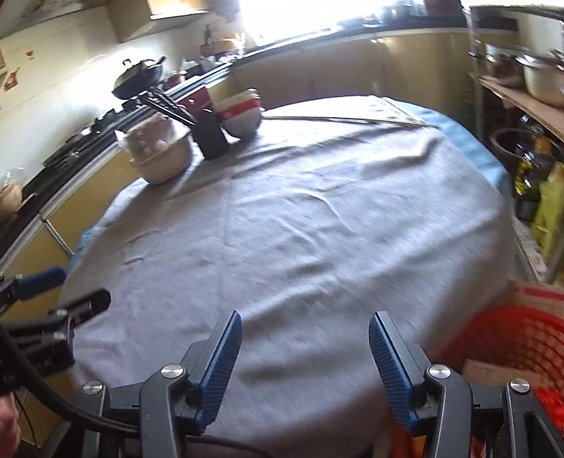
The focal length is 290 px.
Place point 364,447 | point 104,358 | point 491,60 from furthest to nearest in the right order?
point 491,60, point 104,358, point 364,447

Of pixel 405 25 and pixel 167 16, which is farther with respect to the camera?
pixel 167 16

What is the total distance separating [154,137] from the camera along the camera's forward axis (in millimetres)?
613

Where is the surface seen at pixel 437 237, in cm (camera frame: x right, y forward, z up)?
(16.1, 26.8, -0.8)

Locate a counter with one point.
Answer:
(48, 189)

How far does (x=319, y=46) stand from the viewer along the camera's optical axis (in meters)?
1.377

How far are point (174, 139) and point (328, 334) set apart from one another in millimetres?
588

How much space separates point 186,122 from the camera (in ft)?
2.117

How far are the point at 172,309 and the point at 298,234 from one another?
0.182m

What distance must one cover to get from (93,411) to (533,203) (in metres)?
0.990

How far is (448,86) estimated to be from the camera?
126.4 cm

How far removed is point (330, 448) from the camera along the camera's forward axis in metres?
0.175

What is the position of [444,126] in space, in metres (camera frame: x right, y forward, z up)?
(0.303, 0.458, 0.199)

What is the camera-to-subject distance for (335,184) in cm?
41.2

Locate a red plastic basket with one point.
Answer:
[546,358]

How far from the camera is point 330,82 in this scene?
1.487 metres

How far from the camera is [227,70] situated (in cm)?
151.2

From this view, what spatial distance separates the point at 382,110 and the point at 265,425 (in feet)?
2.086

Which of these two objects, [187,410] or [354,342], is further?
[354,342]
